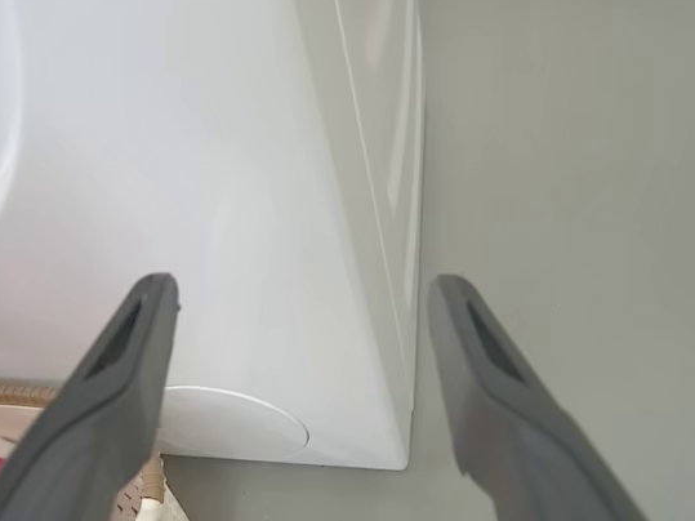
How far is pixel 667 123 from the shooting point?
1.934 feet

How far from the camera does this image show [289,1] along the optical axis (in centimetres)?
16.5

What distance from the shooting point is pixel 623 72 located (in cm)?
63.8

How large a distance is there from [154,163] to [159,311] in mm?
139

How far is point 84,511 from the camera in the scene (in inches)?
2.68

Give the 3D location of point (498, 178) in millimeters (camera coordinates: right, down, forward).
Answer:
(134, -75, 582)

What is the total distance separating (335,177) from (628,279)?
0.359 m

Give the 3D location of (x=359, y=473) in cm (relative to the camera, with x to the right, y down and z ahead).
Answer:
(0.6, 14.2, 44.5)

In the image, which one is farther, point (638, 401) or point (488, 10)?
point (488, 10)

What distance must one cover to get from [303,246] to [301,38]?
0.093 meters

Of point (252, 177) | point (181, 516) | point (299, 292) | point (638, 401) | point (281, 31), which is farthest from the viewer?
point (638, 401)

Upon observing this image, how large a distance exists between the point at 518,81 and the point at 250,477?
1.507 ft

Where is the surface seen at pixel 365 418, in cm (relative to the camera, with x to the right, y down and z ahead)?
(0.9, 8.7, 36.8)

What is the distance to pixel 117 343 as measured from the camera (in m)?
0.085

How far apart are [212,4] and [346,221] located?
98 millimetres

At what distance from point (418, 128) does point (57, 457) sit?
0.516 m

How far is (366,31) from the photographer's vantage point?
10.62 inches

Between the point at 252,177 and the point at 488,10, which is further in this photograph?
the point at 488,10

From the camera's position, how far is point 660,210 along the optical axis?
0.535m

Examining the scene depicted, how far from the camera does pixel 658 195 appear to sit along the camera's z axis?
545mm

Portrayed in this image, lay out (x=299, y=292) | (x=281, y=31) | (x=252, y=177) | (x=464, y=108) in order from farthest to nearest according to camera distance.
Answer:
1. (x=464, y=108)
2. (x=299, y=292)
3. (x=252, y=177)
4. (x=281, y=31)

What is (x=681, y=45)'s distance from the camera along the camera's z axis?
0.649 metres
